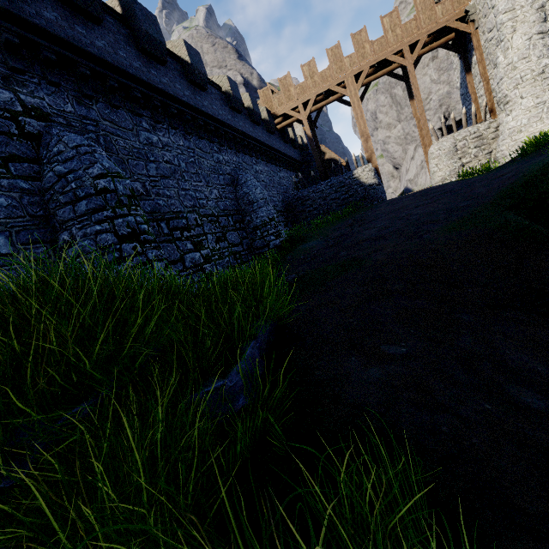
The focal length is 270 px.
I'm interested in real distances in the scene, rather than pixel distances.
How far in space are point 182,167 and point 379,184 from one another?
15108mm

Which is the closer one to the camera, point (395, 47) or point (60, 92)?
point (60, 92)

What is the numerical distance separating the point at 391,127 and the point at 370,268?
59.4m

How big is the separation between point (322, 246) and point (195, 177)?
690 centimetres

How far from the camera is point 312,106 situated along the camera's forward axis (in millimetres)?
24375

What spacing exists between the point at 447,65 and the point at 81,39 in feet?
158

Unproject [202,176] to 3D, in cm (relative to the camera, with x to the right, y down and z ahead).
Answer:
(-357, -484, 1352)

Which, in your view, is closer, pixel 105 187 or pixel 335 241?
pixel 105 187

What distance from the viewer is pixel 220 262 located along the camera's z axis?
13.2m

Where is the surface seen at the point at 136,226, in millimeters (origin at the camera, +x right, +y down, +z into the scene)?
(-3789, -1334, 7555)

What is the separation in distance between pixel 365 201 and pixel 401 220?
451 inches

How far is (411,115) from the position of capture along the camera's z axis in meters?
47.3

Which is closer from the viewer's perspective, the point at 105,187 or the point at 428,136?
the point at 105,187

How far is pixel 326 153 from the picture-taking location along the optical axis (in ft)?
108

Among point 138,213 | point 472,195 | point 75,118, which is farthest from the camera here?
point 472,195

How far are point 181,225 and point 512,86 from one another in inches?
769

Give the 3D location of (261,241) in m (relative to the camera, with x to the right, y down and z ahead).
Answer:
(-0.78, -1.94, 16.09)

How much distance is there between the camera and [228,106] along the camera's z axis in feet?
56.1

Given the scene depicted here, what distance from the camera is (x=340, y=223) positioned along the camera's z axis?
16.1 metres

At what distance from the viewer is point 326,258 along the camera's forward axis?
30.4ft

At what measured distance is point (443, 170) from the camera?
19.2m

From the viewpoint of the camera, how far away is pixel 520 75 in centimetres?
1488

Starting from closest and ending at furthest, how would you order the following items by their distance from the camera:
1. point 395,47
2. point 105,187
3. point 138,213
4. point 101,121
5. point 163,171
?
point 105,187 < point 138,213 < point 101,121 < point 163,171 < point 395,47
